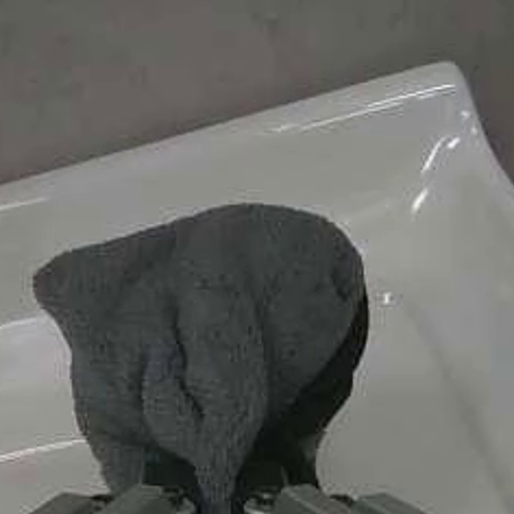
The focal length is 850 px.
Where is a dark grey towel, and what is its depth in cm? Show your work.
Position in the image: (199, 323)
Edge pixels: (80, 420), (363, 326)
Span in the image = sqrt((363 - 80)^2 + (420 - 326)^2) = 298 px
True span ≈ 7.4 cm
Distance from the camera = focal length * true span / span in the image = 850 * 7.4 / 298 = 21.1 cm
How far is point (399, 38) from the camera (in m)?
0.411
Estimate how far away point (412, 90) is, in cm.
40.3
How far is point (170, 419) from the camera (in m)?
0.189
